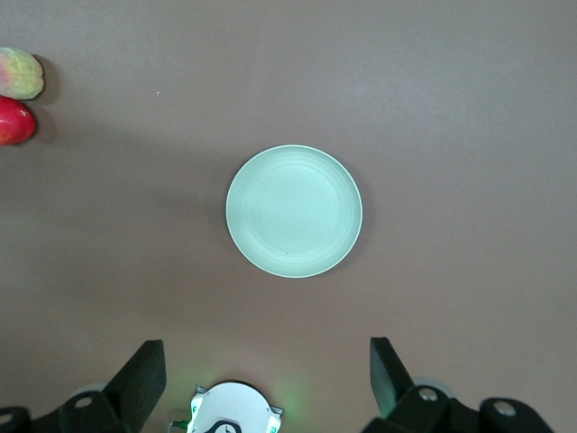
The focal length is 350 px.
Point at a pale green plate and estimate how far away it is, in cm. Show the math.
Location: (293, 200)
Opposite edges: (246, 163), (342, 259)
Size in pixels = √((342 - 246)² + (259 - 163)²) = 136 px
Physical size ≈ 22.4 cm
Distance = focal length × physical size / size in pixels = 350 × 22.4 / 136 = 57.6 cm
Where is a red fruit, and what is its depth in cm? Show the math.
Location: (16, 121)
Opposite edges: (18, 102), (18, 142)
Size in pixels = 142 - 102 = 40 px
Physical size ≈ 6.6 cm
Distance = focal length × physical size / size in pixels = 350 × 6.6 / 40 = 57.8 cm
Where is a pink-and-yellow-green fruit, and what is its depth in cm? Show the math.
Location: (21, 69)
Opposite edges: (22, 50), (22, 98)
Size in pixels = 98 - 50 = 48 px
Physical size ≈ 7.2 cm
Distance = focal length × physical size / size in pixels = 350 × 7.2 / 48 = 52.5 cm
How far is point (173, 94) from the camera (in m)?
0.569
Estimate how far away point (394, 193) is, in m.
0.571
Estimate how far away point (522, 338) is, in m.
0.613
